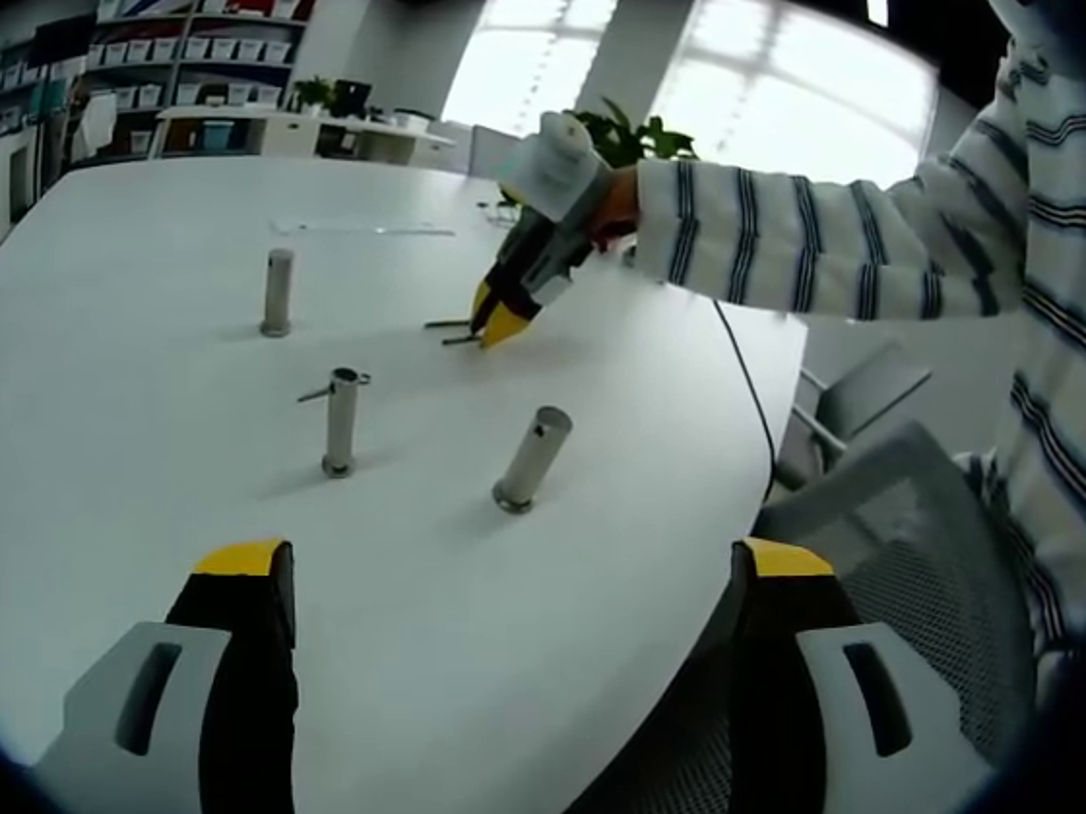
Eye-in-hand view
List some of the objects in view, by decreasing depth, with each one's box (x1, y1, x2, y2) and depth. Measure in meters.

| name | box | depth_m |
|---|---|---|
| white storage bin | [229, 83, 254, 107] | 3.055 |
| white storage bin | [264, 41, 291, 64] | 3.015 |
| green potted plant | [293, 76, 334, 116] | 2.360 |
| white desk | [149, 105, 454, 167] | 2.022 |
| silver metal cylinder | [260, 248, 293, 337] | 0.275 |
| silver metal cylinder | [493, 407, 572, 514] | 0.197 |
| silver metal cylinder | [322, 368, 361, 479] | 0.174 |

